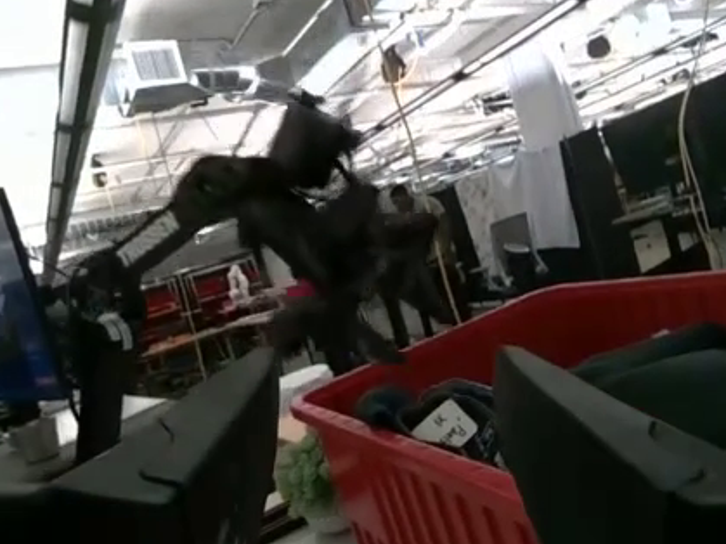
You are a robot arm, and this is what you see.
(1) At what distance from the camera does the surface at (553, 517) appear?
Options: 17.1 cm | 12.2 cm | 24.1 cm | 8.7 cm
Solution: 8.7 cm
(2) What's farther from the viewpoint: the surface at (45, 466) or the surface at (250, 423)?
Options: the surface at (45, 466) | the surface at (250, 423)
Solution: the surface at (45, 466)
(3) which of the surface at (40, 305) and the surface at (690, 347) does the camera see from farther away
Options: the surface at (40, 305) | the surface at (690, 347)
Solution: the surface at (40, 305)
